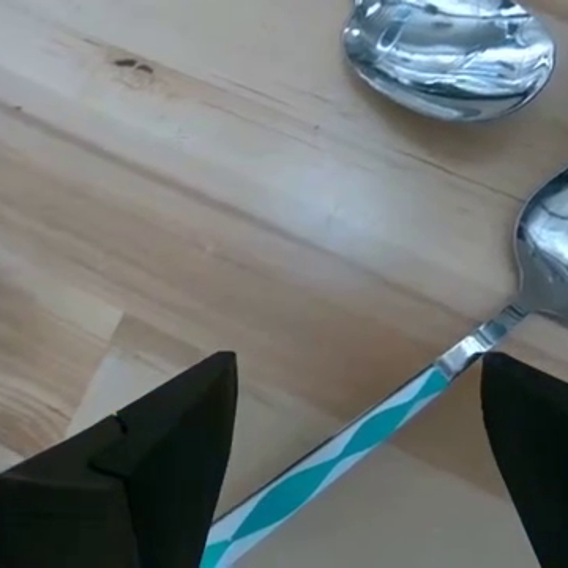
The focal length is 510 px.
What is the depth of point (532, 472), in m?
0.09
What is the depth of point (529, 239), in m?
0.12
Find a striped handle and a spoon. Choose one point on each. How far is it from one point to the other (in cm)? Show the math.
Striped handle: pixel (246, 526), depth ≈ 11.2 cm
Spoon: pixel (453, 56), depth ≈ 11.4 cm
Gap across the image ≈ 11.4 cm
Depth gap = 11.4 − 11.2 = 0.2 cm
Total distance = √(gap across the image² + depth gap²) = √(11.4² + 0.2²) = 11.4 cm
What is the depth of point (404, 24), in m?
0.12
